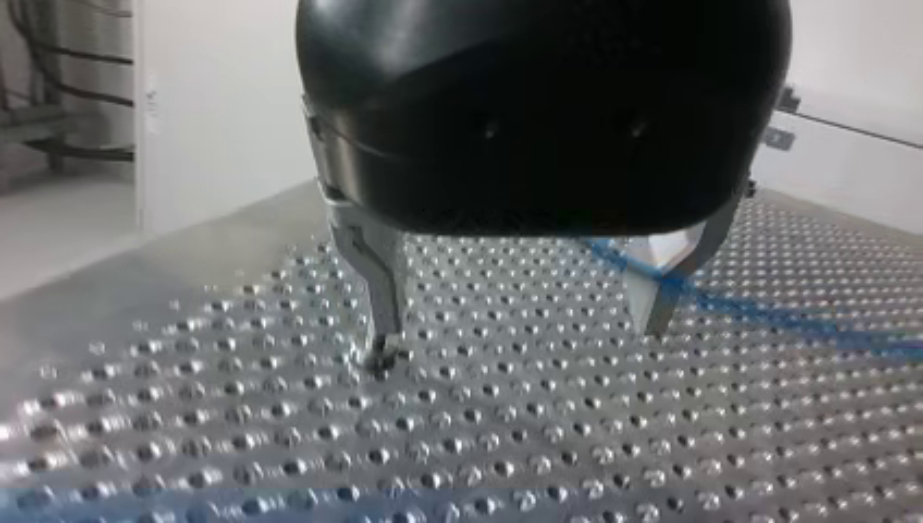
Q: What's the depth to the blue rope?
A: 40.4 centimetres.
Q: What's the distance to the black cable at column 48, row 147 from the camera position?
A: 181.5 centimetres.
